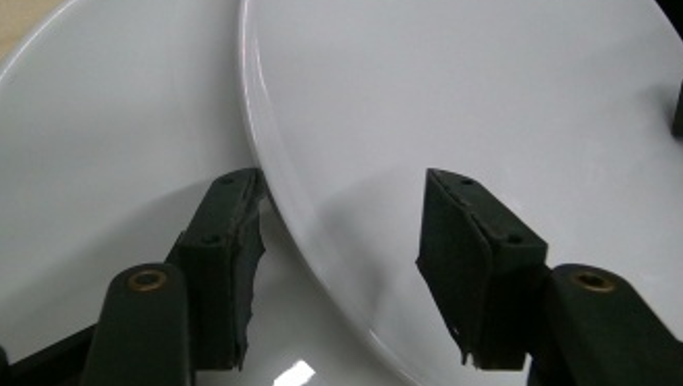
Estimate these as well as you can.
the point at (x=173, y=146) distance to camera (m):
0.097
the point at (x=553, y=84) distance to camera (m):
0.180
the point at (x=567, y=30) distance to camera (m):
0.190
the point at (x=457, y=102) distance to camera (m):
0.156
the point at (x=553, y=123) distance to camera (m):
0.174
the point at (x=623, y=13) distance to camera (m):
0.203
